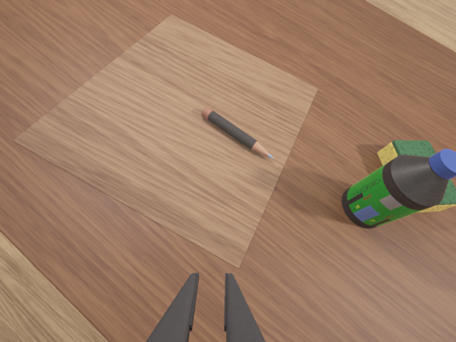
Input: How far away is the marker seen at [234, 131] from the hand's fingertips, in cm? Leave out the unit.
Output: 26.8
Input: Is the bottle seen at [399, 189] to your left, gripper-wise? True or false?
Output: false
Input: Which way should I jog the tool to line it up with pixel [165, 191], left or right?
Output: left
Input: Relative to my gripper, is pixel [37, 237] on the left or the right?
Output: left
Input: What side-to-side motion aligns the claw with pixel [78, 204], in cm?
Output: 17.9 left
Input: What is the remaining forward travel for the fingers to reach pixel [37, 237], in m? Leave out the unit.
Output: 0.113
